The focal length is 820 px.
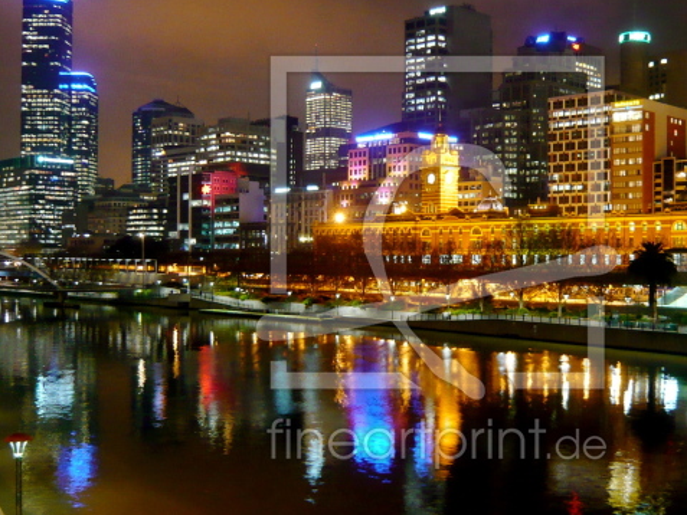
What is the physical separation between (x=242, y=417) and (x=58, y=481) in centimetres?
898

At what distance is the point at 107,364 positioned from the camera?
1805 inches

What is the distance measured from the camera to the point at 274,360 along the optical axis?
149ft

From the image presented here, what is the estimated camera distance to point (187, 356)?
1919 inches

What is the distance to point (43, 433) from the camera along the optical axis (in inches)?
1079

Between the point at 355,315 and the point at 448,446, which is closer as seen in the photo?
the point at 448,446

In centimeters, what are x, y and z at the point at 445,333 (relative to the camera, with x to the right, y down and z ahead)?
(723, 536, 5752)

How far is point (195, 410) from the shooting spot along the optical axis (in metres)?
31.4

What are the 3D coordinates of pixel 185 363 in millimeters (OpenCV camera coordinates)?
(-8417, 5725, 45528)

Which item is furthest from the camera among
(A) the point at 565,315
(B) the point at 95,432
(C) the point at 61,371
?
(A) the point at 565,315

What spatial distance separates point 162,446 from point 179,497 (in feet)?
19.2

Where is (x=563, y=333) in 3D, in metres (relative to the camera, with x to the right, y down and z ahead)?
(14.02, 4.84, 51.18)

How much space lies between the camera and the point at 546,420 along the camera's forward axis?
28.2m

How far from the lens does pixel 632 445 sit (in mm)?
24386

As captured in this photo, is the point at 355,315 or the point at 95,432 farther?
the point at 355,315

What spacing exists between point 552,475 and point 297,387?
16.7 metres

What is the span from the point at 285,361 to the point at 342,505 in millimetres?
26276

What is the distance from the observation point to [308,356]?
47.0 meters

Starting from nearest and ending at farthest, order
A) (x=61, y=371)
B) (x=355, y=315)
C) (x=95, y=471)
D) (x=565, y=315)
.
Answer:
(x=95, y=471) → (x=61, y=371) → (x=565, y=315) → (x=355, y=315)

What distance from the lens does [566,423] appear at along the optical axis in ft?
90.6

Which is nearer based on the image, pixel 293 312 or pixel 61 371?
pixel 61 371

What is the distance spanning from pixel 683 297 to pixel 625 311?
5.32m

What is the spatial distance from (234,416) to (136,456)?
6226 mm
